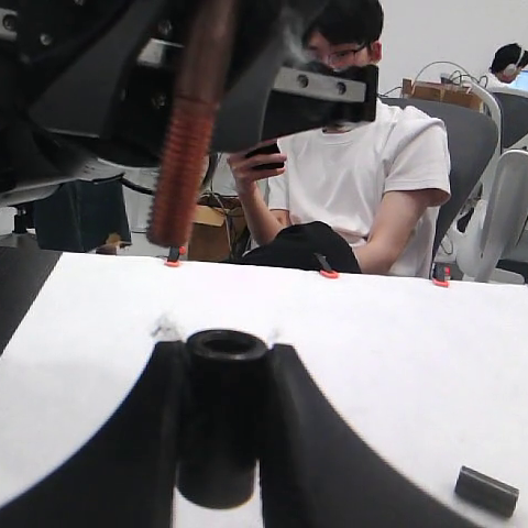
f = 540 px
object width the black sleeve - 20 mm
the black sleeve depth value - 323 mm
